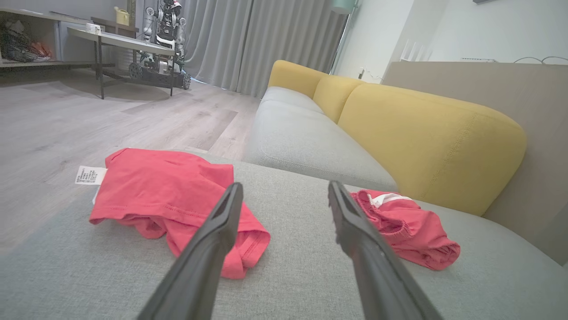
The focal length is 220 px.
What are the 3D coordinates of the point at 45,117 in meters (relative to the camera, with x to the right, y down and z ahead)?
(-1.290, -0.220, 1.123)

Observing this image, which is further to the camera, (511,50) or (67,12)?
(67,12)

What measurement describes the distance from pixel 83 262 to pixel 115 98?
1.871 metres

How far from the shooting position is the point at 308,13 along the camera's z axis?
297.6cm

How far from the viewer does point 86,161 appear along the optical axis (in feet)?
2.954

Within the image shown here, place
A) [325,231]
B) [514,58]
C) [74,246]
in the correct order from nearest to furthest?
[74,246], [325,231], [514,58]

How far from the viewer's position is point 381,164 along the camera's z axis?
95.4 centimetres

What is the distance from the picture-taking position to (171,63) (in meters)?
2.372

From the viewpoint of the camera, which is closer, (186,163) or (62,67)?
(186,163)

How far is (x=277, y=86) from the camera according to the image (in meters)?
2.631

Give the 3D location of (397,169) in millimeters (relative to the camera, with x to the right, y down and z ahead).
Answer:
(461, 49, 853)

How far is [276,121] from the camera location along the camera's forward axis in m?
1.003

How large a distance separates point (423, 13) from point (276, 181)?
1.925m

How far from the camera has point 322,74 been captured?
2510mm

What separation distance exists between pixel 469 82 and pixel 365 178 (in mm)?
777

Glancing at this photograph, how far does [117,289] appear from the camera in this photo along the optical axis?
0.673ft

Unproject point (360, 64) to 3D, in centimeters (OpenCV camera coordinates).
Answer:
(81.2, -95.0, 221.4)

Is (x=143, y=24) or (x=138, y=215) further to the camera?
(x=143, y=24)

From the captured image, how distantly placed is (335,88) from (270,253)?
181.0 cm

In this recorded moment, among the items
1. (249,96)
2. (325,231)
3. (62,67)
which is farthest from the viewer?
(249,96)

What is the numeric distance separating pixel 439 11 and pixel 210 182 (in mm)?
2137

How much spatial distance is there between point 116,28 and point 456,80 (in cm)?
276.8

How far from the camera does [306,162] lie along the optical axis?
70.4 centimetres
